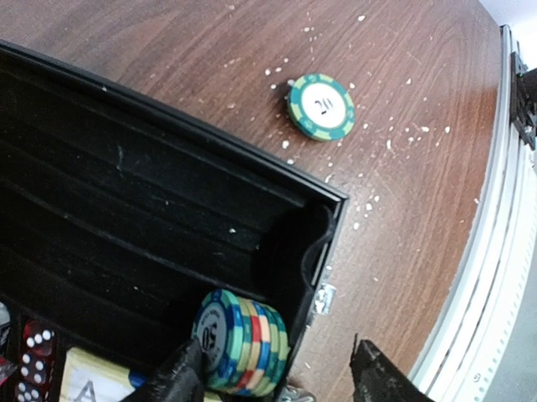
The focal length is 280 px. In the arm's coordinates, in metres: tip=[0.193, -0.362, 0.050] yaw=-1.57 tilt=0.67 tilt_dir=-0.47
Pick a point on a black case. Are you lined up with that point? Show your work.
Black case: pixel (138, 209)
Spot straight below the gripper: (279, 355)
Gap right in the picture: about -0.055 m
Gap up in the picture: about 0.055 m
Picture right, in the arm's axes = (cos(yaw), sin(yaw)) = (cos(-1.57), sin(-1.57)) = (0.001, -1.000)
Picture up, in the arm's axes = (-sin(yaw), cos(yaw)) = (1.000, 0.001)
Move = gap right * picture right + gap up * picture up = -0.055 * (0.001, -1.000) + 0.055 * (1.000, 0.001) = (0.055, 0.055) m
New position = tip + move = (0.193, -0.362) + (0.055, 0.055) = (0.248, -0.307) m
Distance to move = sqrt(0.055^2 + 0.055^2) = 0.078 m
Lined up (within 0.02 m)? 0.078 >= 0.02, so no
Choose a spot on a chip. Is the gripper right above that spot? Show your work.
Chip: pixel (320, 104)
Spot straight below the gripper: (279, 355)
Gap right in the picture: about 0.030 m
Gap up in the picture: about 0.116 m
Picture right, in the arm's axes = (cos(yaw), sin(yaw)) = (cos(-1.57), sin(-1.57)) = (0.001, -1.000)
Picture up, in the arm's axes = (-sin(yaw), cos(yaw)) = (1.000, 0.001)
Move = gap right * picture right + gap up * picture up = 0.030 * (0.001, -1.000) + 0.116 * (1.000, 0.001) = (0.116, -0.030) m
New position = tip + move = (0.193, -0.362) + (0.116, -0.030) = (0.309, -0.392) m
Distance to move = sqrt(0.116^2 + (-0.030)^2) = 0.120 m
Lined up (within 0.02 m)? 0.120 >= 0.02, so no
